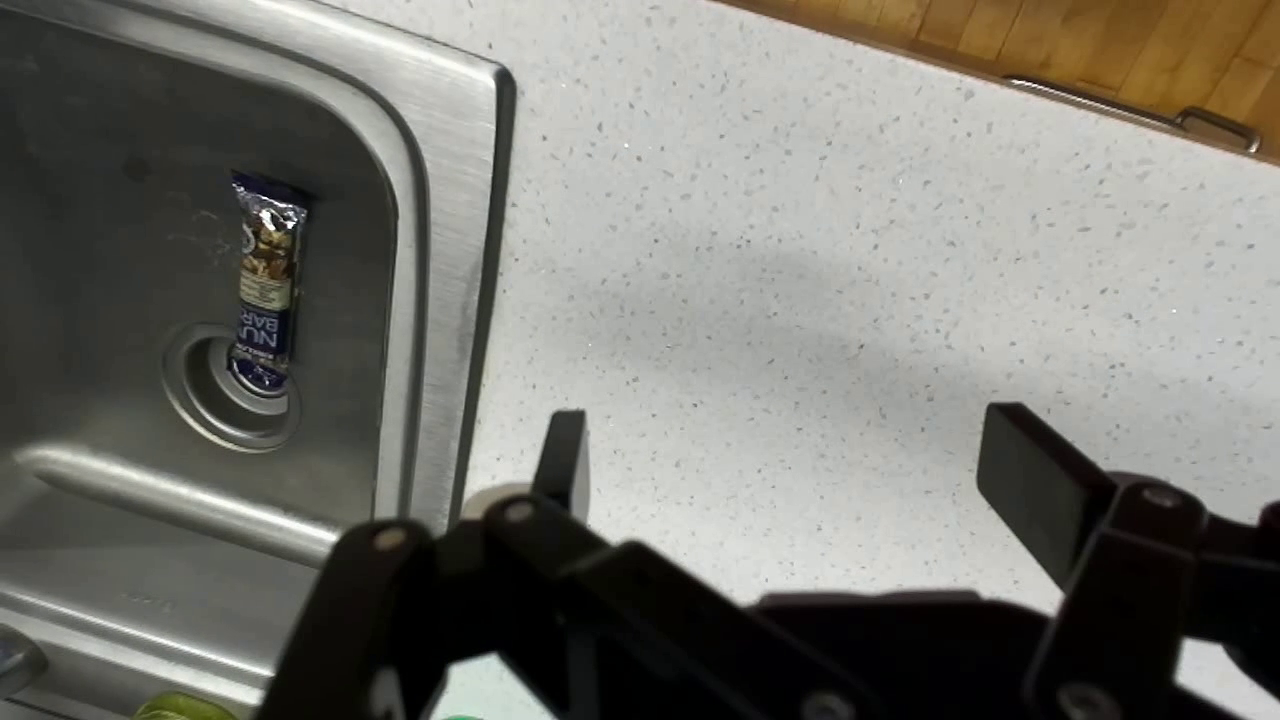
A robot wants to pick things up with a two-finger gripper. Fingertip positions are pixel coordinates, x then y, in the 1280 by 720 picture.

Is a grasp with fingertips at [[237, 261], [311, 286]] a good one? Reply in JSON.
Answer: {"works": true}

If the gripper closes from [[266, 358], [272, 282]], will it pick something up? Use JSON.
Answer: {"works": false, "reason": "too_narrow"}

